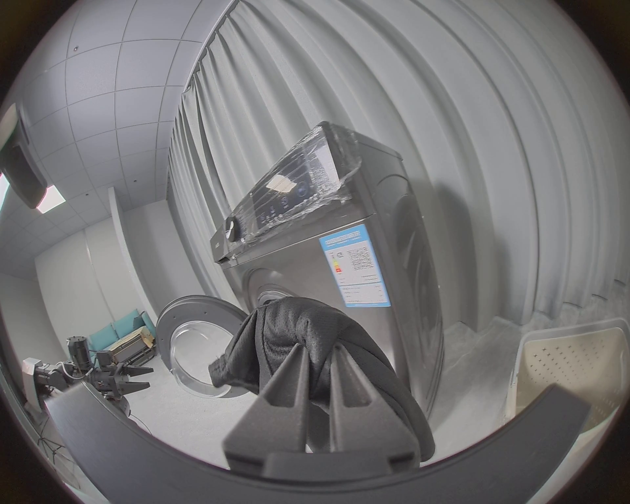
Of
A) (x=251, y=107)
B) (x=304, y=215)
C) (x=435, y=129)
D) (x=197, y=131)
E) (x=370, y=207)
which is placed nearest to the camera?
(x=370, y=207)

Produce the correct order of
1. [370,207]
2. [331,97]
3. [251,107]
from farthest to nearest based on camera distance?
[251,107], [331,97], [370,207]

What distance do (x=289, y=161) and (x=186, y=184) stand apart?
215.0cm

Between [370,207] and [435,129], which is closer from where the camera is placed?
[370,207]

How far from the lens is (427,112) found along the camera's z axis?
1.428 feet

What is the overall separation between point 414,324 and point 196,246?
2614mm

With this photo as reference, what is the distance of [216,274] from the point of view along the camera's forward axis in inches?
76.84

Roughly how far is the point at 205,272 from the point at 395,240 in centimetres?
270.6

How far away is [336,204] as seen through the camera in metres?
0.19

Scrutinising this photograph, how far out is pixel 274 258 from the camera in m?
0.32

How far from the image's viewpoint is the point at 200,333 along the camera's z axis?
50.0 cm

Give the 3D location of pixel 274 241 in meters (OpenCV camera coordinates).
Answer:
(-0.072, -0.018, 0.298)

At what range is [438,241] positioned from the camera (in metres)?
0.62

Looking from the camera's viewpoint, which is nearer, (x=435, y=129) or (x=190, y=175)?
(x=435, y=129)

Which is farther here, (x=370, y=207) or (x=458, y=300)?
(x=458, y=300)

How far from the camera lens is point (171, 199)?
9.970ft

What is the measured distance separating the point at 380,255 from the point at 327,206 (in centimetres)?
8.5

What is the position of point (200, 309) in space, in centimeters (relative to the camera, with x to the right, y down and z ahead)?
(-39.1, 20.0, 49.9)

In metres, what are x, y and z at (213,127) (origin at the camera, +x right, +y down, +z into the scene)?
(-0.898, -1.090, 1.164)

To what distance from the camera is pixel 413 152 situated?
57.1 centimetres

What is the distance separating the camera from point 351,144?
18.5cm

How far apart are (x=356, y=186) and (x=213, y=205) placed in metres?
1.62

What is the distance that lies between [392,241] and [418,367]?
0.764 feet
